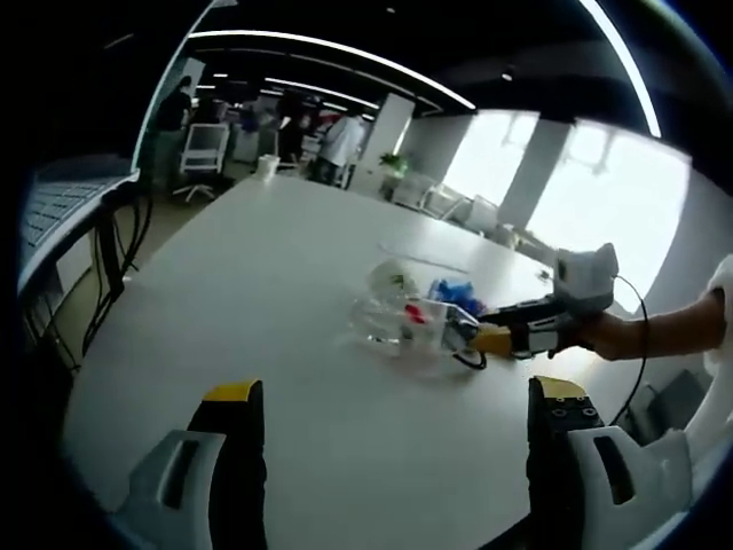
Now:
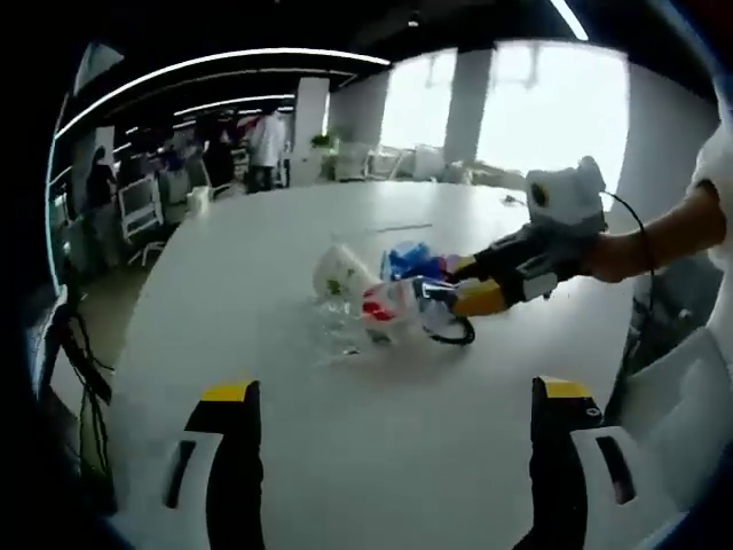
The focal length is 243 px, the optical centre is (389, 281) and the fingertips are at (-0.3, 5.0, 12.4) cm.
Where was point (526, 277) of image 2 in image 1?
[532, 331]
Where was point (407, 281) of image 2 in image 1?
[444, 304]
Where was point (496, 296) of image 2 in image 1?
[506, 339]
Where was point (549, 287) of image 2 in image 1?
[550, 344]
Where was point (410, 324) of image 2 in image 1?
[434, 338]
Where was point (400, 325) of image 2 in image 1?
[428, 334]
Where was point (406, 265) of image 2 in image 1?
[450, 295]
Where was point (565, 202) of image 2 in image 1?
[580, 279]
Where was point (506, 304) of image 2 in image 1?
[513, 348]
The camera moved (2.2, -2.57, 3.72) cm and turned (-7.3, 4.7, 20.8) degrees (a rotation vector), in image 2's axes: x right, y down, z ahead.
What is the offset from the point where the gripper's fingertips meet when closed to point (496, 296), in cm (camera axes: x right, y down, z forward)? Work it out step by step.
Match in image 1: (506, 339)
Lens distortion: small
Without the rotation = (506, 339) rotated by (7.3, -4.7, -20.8) degrees = (488, 267)
Disparity in y = 267 − 296 = -29 px
Pixels from centre = 267 − 281 = -14 px
Depth = (focal length × move down − pixels from centre × move ahead) / disparity = (243 × (-2.57) − (-14) × 3.72) / (-29) = (-624.51 − (-52.08)) / (-29) = -572.43 / (-29) = 19.7 cm
Right of the camera ≈ 9.4 cm
Down from the camera ≈ 1.3 cm
From the fingertips = (right, down, depth) − fingertips = (9.4, 1.3, 19.7) − (-0.3, 5.0, 12.4) = (9.7, -3.7, 7.3) cm
Is that point where the fingertips would close? no
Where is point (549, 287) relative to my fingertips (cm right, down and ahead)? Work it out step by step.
Match in image 1: (550, 344)
Lens distortion: large, but it has little effect on this depth
Without the rotation = (550, 344) rotated by (7.3, -4.7, -20.8) degrees = (527, 257)
Disparity in y = 257 − 287 = -30 px
Pixels from centre = 257 − 281 = -24 px
Depth = (focal length × move down − pixels from centre × move ahead) / disparity = (243 × (-2.57) − (-24) × 3.72) / (-30) = (-624.51 − (-89.28)) / (-30) = -535.23 / (-30) = 17.8 cm
Right of the camera ≈ 13.8 cm
Down from the camera ≈ 0.5 cm
From the fingertips = (right, down, depth) − fingertips = (13.8, 0.5, 17.8) − (-0.3, 5.0, 12.4) = (14.1, -4.5, 5.4) cm
Is that point where the fingertips would close? no
